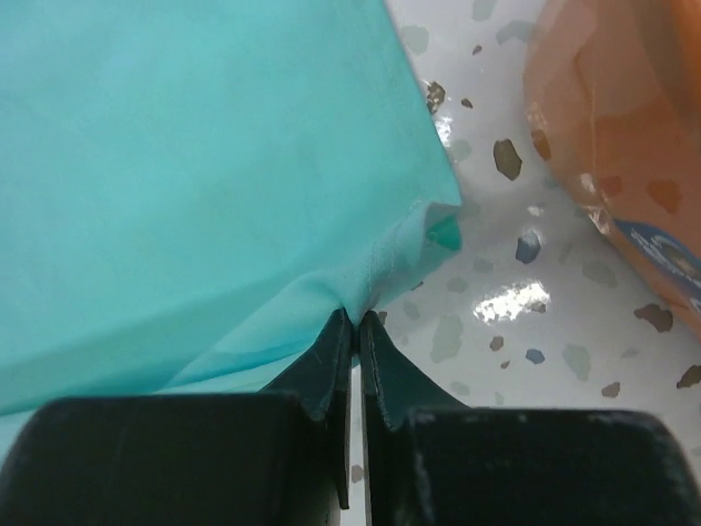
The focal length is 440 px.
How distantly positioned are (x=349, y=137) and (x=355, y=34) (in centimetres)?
5.0

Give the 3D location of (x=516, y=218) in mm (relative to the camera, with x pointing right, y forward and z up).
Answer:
(83, 217, 23)

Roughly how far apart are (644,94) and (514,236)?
0.435ft

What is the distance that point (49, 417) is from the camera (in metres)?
0.03

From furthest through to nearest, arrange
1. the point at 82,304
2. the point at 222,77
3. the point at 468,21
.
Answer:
the point at 82,304 > the point at 222,77 > the point at 468,21

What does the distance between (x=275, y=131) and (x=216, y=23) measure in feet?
0.21

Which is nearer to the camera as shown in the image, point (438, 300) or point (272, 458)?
point (272, 458)

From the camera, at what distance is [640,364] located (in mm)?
216

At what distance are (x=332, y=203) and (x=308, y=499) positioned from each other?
0.19 m

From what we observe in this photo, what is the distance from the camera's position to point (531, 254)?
0.716ft

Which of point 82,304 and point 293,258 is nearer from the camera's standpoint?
point 293,258

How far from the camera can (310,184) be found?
0.758 feet

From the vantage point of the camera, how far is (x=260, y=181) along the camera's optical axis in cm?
23.5

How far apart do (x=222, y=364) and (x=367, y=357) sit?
169mm

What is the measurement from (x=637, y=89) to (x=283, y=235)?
6.94 inches

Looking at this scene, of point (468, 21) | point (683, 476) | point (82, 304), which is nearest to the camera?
point (683, 476)

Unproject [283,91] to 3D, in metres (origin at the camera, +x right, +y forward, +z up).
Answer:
(-0.035, 0.227, 0.089)

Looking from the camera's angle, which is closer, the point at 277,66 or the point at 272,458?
the point at 272,458

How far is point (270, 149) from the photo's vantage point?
9.14 inches

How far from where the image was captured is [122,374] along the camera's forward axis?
0.26 m

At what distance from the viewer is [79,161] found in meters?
0.25

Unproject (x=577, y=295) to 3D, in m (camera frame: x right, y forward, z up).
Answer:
(0.115, 0.217, -0.017)

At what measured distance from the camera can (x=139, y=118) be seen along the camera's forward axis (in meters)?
0.24
